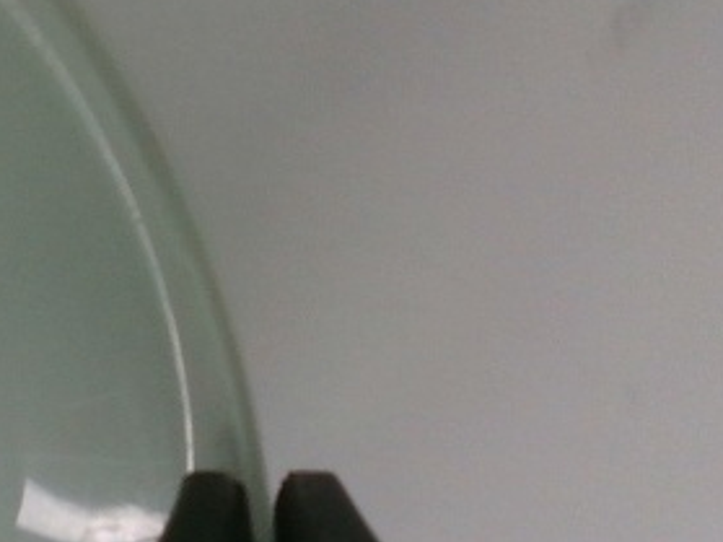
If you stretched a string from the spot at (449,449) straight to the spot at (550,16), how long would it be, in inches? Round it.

3 inches

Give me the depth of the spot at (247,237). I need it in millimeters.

189 millimeters

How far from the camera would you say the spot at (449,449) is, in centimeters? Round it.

20 centimeters

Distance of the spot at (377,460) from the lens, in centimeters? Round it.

20 centimeters

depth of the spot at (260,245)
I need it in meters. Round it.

0.19 meters

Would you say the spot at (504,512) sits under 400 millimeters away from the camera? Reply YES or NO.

YES

